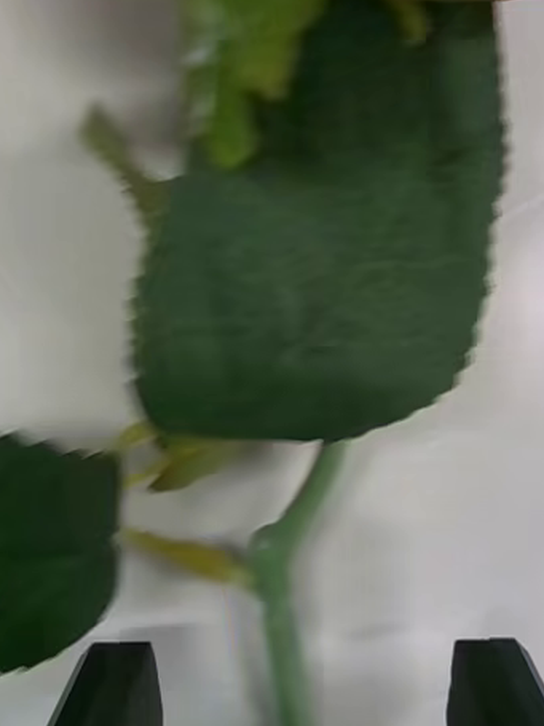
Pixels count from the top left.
- the spot at x=74, y=353 depth (from camera) (metres): 0.099
- excess range of the spot at x=192, y=656 relative to the spot at x=63, y=492 (metres): 0.038
- more remote of the spot at x=198, y=591 and the spot at x=174, y=326: spot at x=198, y=591
- depth to the spot at x=418, y=532 (metres): 0.111
- dist the spot at x=63, y=492 to the spot at x=418, y=532 (metres): 0.065
- the spot at x=468, y=372 z-depth (metres): 0.106
